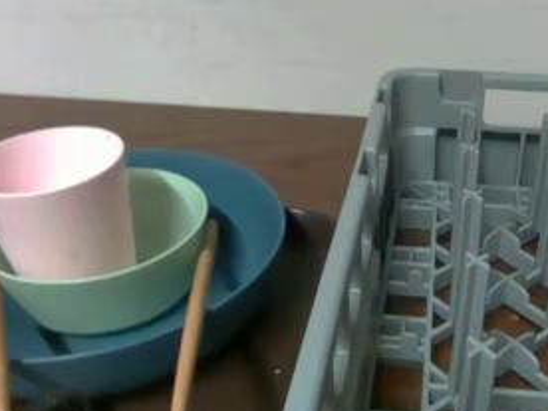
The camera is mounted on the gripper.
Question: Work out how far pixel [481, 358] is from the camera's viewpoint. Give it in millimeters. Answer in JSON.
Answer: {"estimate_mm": 213}

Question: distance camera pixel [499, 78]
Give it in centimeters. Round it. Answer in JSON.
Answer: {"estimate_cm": 42}

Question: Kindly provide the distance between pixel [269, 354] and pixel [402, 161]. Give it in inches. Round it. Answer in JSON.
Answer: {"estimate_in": 7}

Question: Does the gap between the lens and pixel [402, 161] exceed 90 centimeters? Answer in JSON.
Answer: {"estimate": false}

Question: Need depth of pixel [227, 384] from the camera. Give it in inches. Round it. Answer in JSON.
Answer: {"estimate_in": 13}

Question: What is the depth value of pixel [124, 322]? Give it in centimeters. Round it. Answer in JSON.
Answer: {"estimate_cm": 36}

